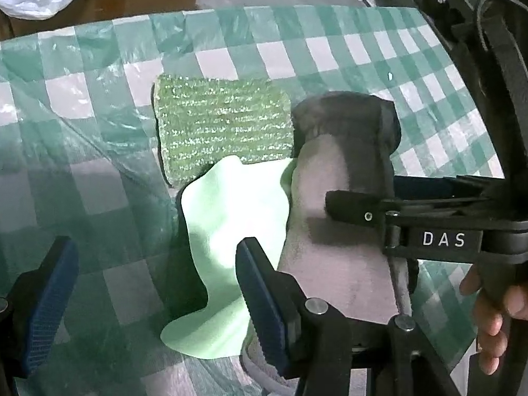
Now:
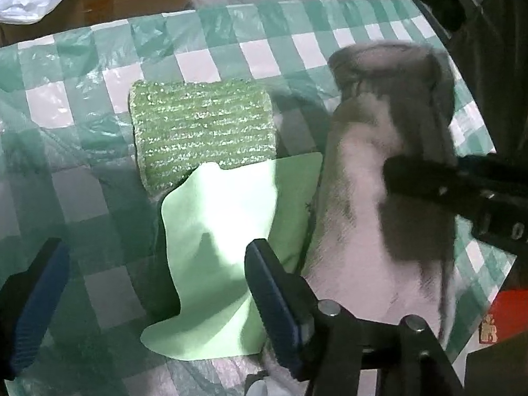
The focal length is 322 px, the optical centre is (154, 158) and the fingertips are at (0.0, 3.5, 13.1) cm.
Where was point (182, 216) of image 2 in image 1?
[202, 210]
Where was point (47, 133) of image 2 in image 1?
[67, 124]
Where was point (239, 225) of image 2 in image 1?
[258, 221]
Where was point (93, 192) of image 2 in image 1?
[113, 184]
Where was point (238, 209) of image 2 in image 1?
[261, 202]
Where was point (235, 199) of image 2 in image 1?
[255, 194]
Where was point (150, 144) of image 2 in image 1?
[174, 137]
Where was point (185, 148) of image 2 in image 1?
[208, 142]
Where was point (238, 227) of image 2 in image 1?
[257, 223]
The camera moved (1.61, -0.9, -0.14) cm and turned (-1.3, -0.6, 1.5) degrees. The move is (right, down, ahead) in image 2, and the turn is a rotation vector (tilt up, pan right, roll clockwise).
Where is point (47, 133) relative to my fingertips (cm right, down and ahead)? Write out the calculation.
In image 1: (67, 124)
Lens distortion: too large to triangulate
Depth ≈ 21.0 cm
Right of the camera ≈ -7.3 cm
Down from the camera ≈ -1.7 cm
Offset = (right, down, depth) − fingertips = (-7.3, -1.7, 21.0) − (0.0, 3.5, 13.1) = (-7.3, -5.2, 7.9) cm
Is that point where the fingertips would close? no
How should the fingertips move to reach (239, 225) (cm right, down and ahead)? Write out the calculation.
In image 1: (258, 221)
Lens distortion: too large to triangulate
Depth ≈ 17.9 cm
Right of the camera ≈ 4.9 cm
Down from the camera ≈ 3.9 cm
Offset = (right, down, depth) − fingertips = (4.9, 3.9, 17.9) − (0.0, 3.5, 13.1) = (4.9, 0.4, 4.8) cm
Is that point where the fingertips would close? no
